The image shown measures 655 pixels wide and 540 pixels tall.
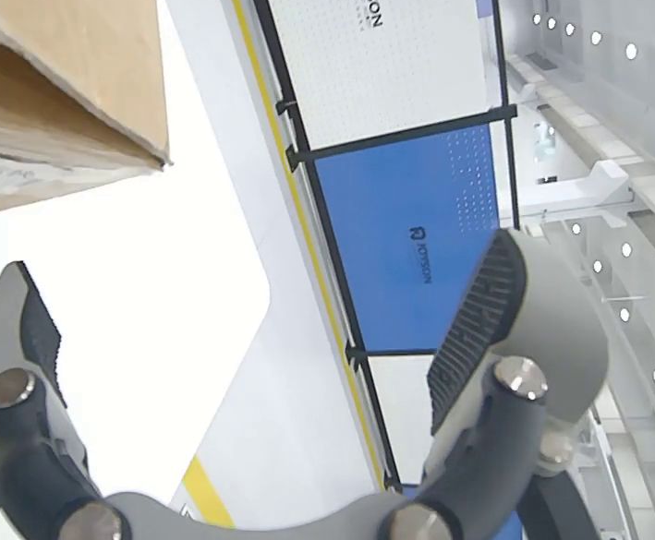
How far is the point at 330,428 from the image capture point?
2648 millimetres

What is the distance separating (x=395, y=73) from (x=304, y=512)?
2.207 metres

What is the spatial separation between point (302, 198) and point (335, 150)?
0.339m

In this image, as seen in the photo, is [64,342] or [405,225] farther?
[405,225]

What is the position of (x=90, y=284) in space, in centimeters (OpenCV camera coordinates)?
(-16.8, 1.5, 29.9)

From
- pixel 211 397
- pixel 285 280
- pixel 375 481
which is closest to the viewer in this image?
pixel 211 397

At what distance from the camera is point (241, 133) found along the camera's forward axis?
6.322 feet

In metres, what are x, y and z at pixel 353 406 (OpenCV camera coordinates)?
(0.136, 0.914, 3.068)

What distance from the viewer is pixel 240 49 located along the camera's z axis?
1.991m

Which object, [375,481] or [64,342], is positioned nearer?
[64,342]

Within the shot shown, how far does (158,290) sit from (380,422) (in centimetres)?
346.0

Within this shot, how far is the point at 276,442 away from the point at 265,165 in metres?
1.260

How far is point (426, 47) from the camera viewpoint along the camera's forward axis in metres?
2.147

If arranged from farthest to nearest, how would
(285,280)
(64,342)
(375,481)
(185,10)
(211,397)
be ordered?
(375,481) → (285,280) → (185,10) → (211,397) → (64,342)

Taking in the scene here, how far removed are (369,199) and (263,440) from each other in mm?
1430

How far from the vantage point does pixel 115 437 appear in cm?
31.7

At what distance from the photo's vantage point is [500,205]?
2549 mm

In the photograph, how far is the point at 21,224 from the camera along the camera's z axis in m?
0.250

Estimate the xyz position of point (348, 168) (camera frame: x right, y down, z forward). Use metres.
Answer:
(0.102, -0.555, 2.594)

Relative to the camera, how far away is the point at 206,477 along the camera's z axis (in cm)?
154.1

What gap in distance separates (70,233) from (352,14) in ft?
7.322

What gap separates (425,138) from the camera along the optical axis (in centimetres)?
241.4

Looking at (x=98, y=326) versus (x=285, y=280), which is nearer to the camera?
(x=98, y=326)
